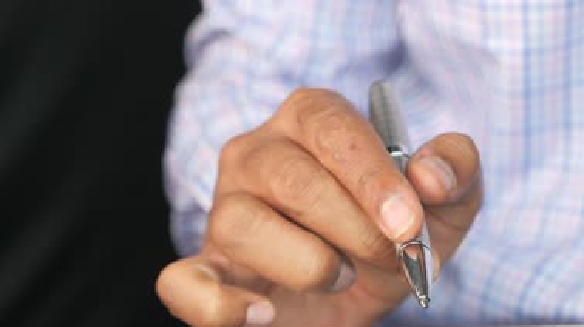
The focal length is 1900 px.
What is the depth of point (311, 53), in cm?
77.9
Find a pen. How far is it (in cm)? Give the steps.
Location: (400, 155)
Opposite edges: (380, 80), (425, 307)
Apparent size = √((425 - 380)² + (307 - 80)²) = 231 px
Physical size ≈ 7.4 cm
Depth = focal length × physical size / apparent size = 1900 × 7.4 / 231 = 60.9 cm
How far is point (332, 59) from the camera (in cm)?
78.3
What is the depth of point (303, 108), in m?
0.62
